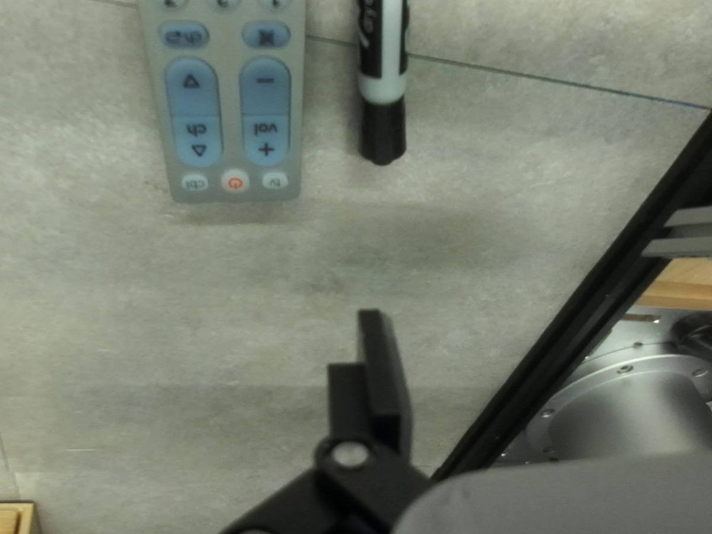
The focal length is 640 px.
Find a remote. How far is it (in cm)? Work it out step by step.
Position in the image: (234, 102)
Edges: (155, 99), (302, 99)
Size in pixels = 302 - 155 = 147 px
True size ≈ 4.6 cm
Distance from the camera = focal length · true size / size in pixels = 640 · 4.6 / 147 = 20.0 cm
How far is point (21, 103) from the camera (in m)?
0.217
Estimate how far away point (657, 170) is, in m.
0.276
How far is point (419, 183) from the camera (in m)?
0.265
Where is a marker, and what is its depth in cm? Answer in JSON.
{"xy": [383, 85], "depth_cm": 21.1}
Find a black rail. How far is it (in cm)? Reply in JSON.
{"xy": [603, 262], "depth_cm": 31.7}
